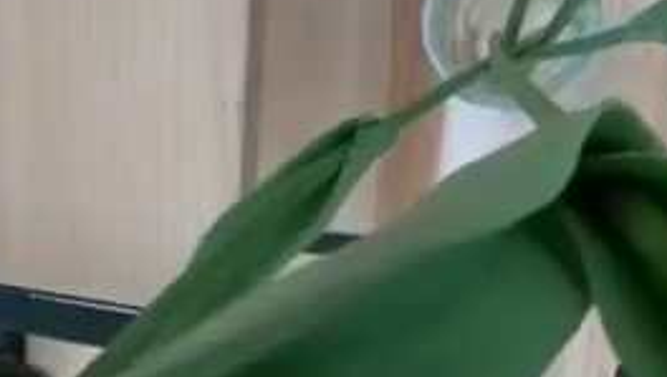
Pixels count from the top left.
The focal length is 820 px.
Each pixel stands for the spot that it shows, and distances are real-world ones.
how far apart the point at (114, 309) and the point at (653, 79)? 23.4 cm
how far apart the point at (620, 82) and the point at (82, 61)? 21.4 cm
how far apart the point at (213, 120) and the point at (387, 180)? 14.9 cm
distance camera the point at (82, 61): 25.4 cm
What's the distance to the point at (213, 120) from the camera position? 24.2 cm
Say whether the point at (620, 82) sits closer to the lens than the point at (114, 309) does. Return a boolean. False
